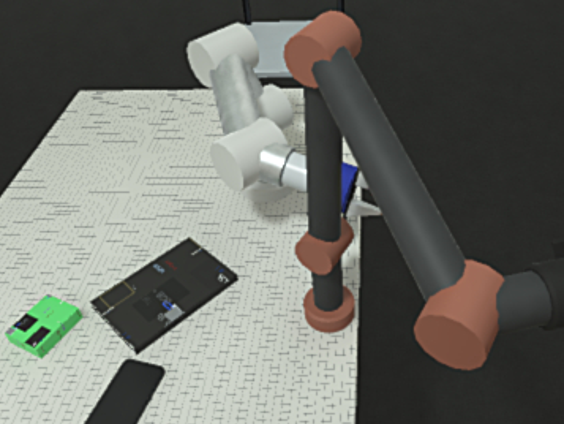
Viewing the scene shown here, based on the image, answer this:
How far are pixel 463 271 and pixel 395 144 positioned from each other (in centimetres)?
14.2

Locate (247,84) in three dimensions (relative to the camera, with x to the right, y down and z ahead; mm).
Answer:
(-61, -228, 1064)

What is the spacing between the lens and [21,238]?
121.1 cm

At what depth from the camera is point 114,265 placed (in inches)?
44.46

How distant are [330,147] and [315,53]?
0.458ft

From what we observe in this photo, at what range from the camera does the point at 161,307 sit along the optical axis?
1022 millimetres

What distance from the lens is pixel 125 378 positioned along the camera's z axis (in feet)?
3.068

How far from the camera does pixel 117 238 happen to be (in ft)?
3.881

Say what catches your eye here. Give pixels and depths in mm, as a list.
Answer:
- book (163, 293): 1045 mm
- phone (119, 410): 897 mm

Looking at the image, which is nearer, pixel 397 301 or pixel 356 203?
pixel 356 203

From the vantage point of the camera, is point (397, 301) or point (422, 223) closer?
point (422, 223)

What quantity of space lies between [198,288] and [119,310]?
0.132 m

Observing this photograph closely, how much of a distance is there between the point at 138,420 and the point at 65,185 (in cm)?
62.0

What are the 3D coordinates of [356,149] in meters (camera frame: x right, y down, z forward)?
(0.074, -0.062, 0.590)

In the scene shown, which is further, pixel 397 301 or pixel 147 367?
pixel 397 301

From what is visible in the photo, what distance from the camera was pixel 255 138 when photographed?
0.984 m

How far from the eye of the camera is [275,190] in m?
1.195

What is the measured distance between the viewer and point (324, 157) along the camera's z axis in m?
0.744
